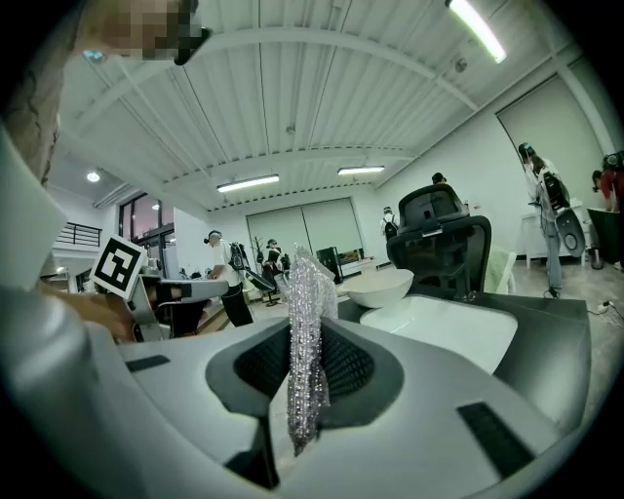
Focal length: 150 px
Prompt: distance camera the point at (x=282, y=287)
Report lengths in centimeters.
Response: The camera is 312.7 centimeters from the point at (x=282, y=287).

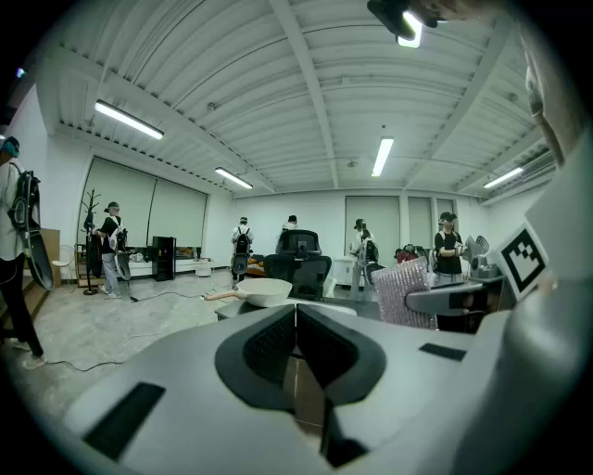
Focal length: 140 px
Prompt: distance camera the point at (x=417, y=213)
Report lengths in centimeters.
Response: The camera is 323.2 centimeters from the point at (x=417, y=213).

